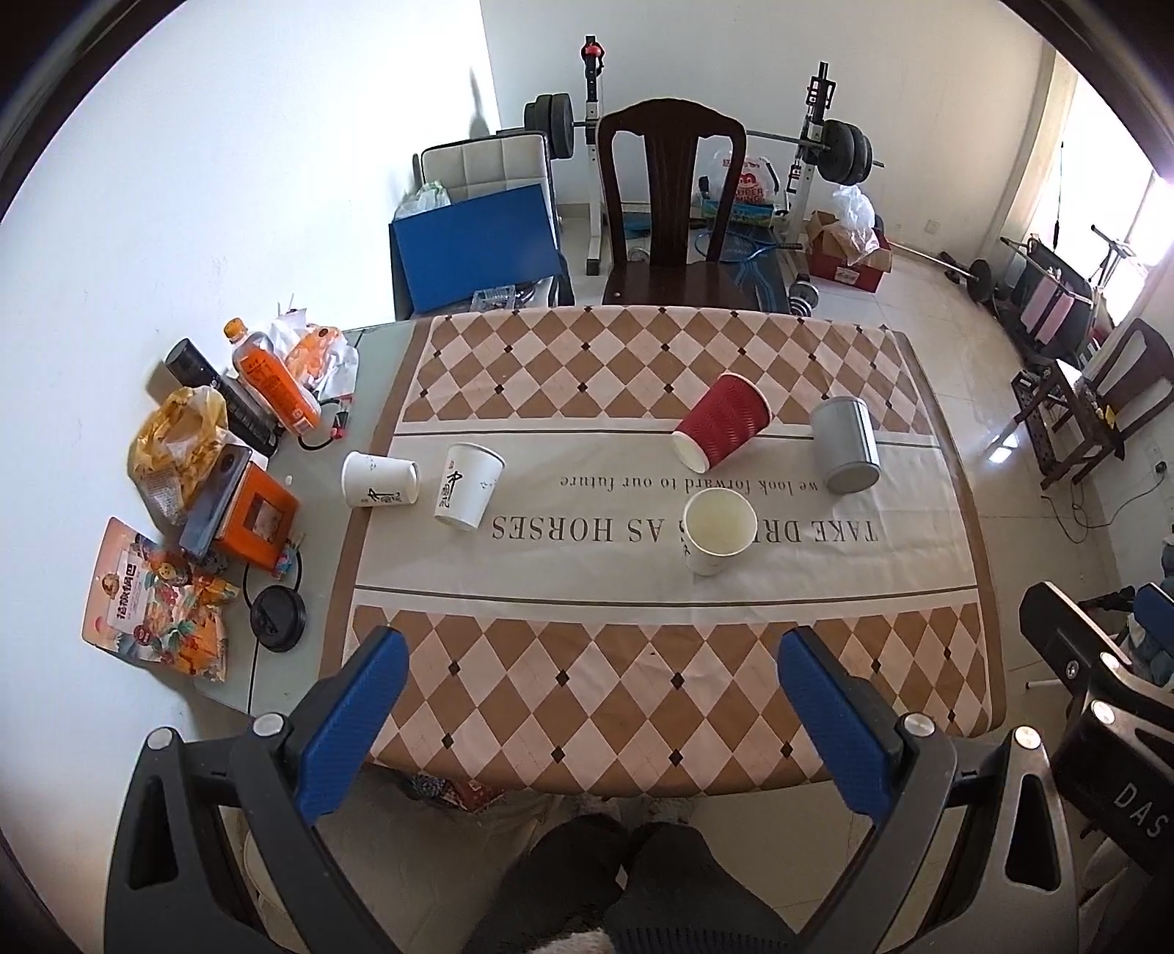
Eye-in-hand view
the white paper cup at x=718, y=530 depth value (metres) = 0.457
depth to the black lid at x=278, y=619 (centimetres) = 48.1
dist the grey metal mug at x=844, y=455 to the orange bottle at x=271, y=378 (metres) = 0.792
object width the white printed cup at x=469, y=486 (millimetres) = 64
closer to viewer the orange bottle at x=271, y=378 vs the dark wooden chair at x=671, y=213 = orange bottle
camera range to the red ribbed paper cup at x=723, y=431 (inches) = 20.6
